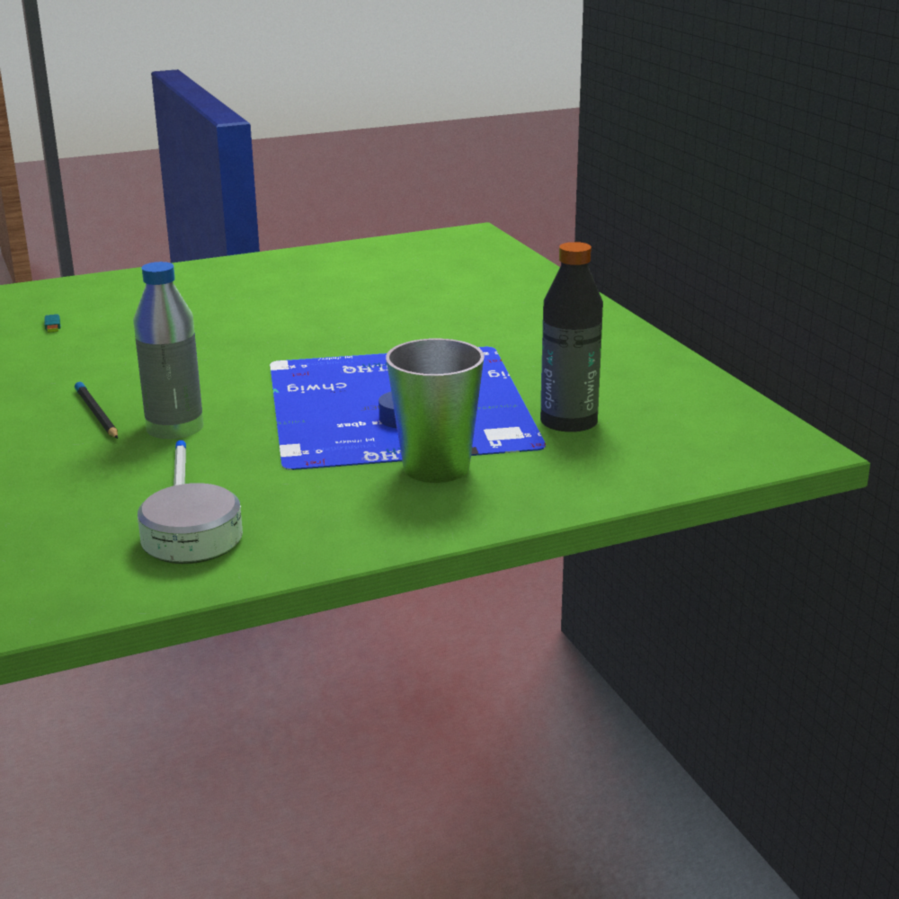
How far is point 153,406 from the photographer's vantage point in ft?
4.258

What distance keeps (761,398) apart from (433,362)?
37.2 cm

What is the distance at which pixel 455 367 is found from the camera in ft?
4.058

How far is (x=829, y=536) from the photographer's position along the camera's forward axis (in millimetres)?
1586

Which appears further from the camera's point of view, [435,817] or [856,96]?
[435,817]

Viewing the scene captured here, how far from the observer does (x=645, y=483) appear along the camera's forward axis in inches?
47.96

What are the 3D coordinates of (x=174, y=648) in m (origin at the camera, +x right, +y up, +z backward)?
(-0.482, -0.349, -2.332)

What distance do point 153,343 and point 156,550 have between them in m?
0.257

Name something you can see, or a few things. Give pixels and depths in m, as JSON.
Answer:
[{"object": "pencil", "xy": [180, 463], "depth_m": 1.241}, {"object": "bottle", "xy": [571, 344], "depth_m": 1.277}]

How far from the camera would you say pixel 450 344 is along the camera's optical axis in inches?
48.51

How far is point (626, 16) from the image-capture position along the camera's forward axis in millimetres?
1802

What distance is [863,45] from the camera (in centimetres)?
138.1

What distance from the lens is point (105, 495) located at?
120.3cm

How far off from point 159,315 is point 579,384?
40.8 centimetres

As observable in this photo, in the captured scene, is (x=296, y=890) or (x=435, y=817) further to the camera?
(x=435, y=817)

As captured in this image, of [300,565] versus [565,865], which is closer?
[300,565]

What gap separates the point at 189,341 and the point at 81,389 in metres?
0.183

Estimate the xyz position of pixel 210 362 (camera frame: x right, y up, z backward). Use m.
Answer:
(-0.267, 0.097, -1.487)
